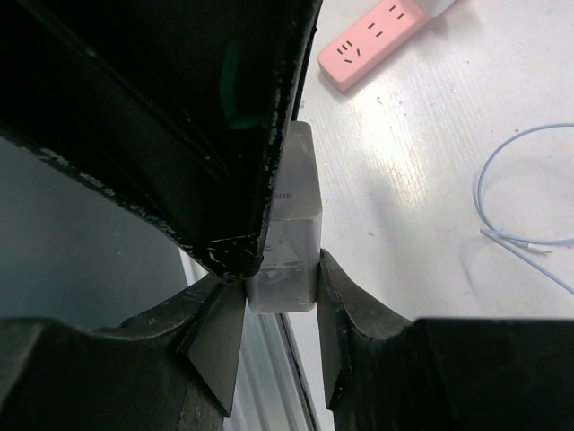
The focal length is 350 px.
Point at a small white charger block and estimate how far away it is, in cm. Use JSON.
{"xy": [291, 193], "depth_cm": 11.3}
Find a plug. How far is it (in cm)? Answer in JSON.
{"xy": [541, 248], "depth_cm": 33.5}
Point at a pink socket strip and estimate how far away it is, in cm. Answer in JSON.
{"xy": [377, 40], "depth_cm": 36.3}
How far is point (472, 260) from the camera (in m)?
0.346
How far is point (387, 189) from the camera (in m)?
0.371
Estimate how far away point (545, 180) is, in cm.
34.2
